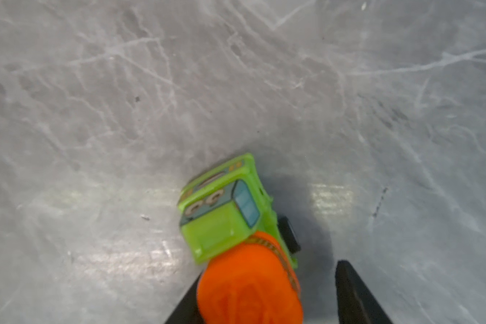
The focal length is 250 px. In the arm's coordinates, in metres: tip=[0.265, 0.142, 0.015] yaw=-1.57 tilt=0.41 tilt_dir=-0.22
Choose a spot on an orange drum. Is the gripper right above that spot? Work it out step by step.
Orange drum: pixel (251, 297)
Spot straight below the gripper: (275, 273)
Error right in the picture ≈ -0.009 m
Error up in the picture ≈ 0.013 m (as if seen from straight overhead; perspective puts the point's pixel below the landing spot)
Picture right, in the arm's axes = (cos(yaw), sin(yaw)) = (cos(-1.57), sin(-1.57)) = (0.001, -1.000)
Picture up, in the arm's axes = (-sin(yaw), cos(yaw)) = (1.000, 0.001)
Move = error right × picture right + error up × picture up = -0.009 × (0.001, -1.000) + 0.013 × (1.000, 0.001) = (0.013, 0.009) m
New position = tip + move = (0.265, 0.142) + (0.013, 0.009) = (0.278, 0.151) m
Distance to move = √(0.013² + 0.009²) = 0.016 m
Lined up (within 0.02 m)? 0.016 < 0.02, so yes
